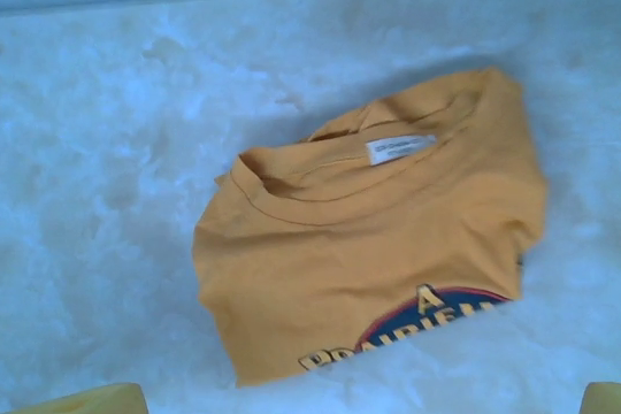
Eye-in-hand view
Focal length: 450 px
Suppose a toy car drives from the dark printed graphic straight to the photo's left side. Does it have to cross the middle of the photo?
yes

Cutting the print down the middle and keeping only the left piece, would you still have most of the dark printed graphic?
no

